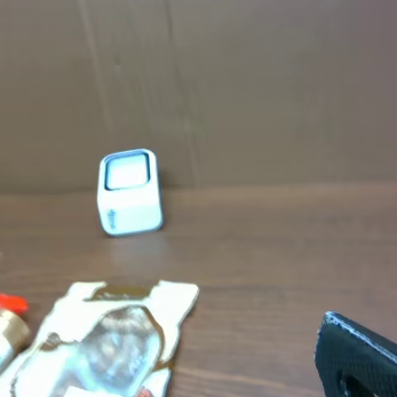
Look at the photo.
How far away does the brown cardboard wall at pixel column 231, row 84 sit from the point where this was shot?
approximately 0.594 metres

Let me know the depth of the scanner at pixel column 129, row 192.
approximately 0.534 metres

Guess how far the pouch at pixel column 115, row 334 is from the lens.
approximately 0.334 metres

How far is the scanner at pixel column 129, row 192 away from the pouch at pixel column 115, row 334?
approximately 0.242 metres

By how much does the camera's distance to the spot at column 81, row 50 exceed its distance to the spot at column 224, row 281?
approximately 0.180 metres

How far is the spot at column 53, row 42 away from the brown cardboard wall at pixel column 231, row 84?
approximately 0.316 metres

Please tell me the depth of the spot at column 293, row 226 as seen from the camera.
approximately 0.523 metres

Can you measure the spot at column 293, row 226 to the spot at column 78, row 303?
approximately 0.298 metres

